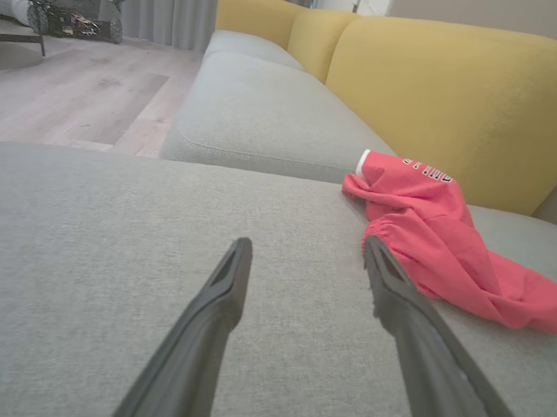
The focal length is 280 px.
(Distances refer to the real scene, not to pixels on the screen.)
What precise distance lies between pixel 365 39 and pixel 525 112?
30.58 inches

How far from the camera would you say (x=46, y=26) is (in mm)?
2391

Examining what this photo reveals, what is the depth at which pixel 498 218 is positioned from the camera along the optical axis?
1.491 ft

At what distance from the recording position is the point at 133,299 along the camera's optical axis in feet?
0.637

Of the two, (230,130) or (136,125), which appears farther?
(136,125)

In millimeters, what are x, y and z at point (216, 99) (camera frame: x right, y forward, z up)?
(-144, 688, 255)

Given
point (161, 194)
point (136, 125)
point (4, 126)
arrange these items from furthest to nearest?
point (136, 125) → point (4, 126) → point (161, 194)

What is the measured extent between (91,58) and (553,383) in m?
2.709

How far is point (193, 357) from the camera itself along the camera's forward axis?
0.063 m

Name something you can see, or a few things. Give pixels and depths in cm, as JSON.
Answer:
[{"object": "garment", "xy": [444, 249], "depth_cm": 22.5}]

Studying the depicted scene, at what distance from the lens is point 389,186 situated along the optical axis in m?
0.310

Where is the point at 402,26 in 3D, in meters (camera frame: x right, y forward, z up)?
(0.410, 0.913, 0.603)

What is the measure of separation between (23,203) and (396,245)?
1.075ft

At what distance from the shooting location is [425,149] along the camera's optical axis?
0.689 meters

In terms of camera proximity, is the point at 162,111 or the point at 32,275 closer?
the point at 32,275

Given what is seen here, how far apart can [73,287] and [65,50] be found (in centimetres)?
262.3

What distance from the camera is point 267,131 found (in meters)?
0.593

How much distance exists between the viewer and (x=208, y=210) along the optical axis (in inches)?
11.46
